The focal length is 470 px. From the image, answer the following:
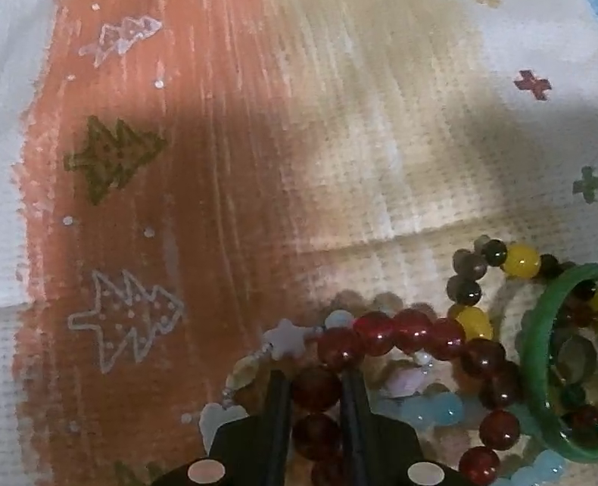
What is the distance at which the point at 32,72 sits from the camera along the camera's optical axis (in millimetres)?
189

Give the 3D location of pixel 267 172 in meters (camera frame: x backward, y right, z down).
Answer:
(-0.170, -0.012, -0.026)

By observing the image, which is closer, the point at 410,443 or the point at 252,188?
the point at 410,443

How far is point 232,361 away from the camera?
0.144 meters

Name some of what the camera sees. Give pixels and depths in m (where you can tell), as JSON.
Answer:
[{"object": "pale blue bead bracelet", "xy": [530, 474]}, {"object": "red bead bracelet", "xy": [409, 334]}, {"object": "striped cloth", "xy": [231, 76], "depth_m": 0.187}]

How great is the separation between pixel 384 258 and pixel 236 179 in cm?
6.0

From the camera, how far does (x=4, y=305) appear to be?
0.479 feet

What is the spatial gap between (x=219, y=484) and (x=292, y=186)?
115 millimetres

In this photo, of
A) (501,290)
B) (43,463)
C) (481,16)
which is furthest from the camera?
(481,16)

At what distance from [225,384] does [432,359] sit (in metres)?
0.067

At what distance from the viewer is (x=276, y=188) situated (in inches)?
6.61

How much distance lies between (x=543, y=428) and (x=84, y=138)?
200 millimetres

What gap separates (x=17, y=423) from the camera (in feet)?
0.425

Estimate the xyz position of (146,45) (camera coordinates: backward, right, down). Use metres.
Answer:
(-0.193, -0.070, -0.091)

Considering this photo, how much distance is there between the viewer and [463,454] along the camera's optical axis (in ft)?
0.412

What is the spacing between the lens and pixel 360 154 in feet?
0.569

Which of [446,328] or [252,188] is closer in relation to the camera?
[446,328]

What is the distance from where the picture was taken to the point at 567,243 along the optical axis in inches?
6.25
